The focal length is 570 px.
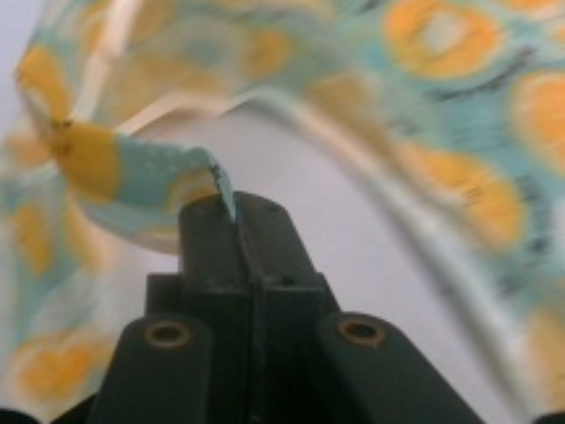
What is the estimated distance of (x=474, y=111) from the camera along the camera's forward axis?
0.224m

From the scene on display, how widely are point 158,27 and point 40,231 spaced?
0.104 meters

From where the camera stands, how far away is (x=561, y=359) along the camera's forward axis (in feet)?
0.580

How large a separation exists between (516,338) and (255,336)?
0.402 ft

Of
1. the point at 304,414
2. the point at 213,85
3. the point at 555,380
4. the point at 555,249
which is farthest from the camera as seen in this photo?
the point at 213,85

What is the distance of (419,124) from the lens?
0.219m

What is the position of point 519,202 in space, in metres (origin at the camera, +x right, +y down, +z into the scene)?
(0.076, -0.003, 0.204)

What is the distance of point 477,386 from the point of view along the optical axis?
17.2cm

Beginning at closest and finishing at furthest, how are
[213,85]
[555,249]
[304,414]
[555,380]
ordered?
[304,414] < [555,380] < [555,249] < [213,85]

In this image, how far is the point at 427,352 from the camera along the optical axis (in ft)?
0.576

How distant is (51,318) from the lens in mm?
177

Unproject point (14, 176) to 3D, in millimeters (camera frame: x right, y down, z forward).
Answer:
(-102, -14, 203)

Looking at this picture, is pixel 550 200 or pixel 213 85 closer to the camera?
pixel 550 200

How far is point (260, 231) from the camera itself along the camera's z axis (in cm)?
10.0

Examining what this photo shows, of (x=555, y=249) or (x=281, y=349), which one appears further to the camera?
(x=555, y=249)

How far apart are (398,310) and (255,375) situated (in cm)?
10.9

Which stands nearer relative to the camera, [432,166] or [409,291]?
[409,291]

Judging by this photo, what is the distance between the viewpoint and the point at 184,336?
7.2 centimetres

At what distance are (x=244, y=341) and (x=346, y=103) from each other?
15.6 centimetres

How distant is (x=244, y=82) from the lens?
0.227 meters

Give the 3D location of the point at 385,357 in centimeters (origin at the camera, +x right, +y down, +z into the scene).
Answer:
(1.2, 1.7, 7.1)

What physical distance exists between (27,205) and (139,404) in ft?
0.526

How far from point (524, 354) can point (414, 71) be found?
0.367 feet
